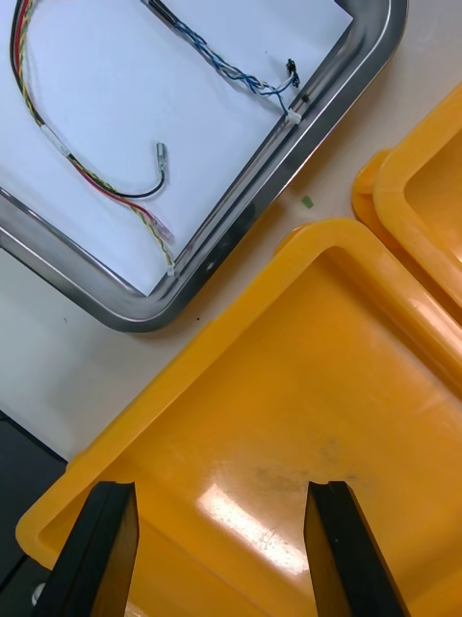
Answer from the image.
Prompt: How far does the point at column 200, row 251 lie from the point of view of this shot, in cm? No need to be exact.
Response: about 24 cm

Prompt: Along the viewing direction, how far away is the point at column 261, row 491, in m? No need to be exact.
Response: about 0.32 m

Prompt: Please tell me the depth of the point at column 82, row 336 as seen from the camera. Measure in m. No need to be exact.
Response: about 0.29 m

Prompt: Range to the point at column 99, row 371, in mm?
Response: about 295 mm

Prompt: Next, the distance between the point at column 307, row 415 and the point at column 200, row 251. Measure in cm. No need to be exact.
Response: about 15 cm

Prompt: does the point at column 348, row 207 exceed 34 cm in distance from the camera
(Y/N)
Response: N

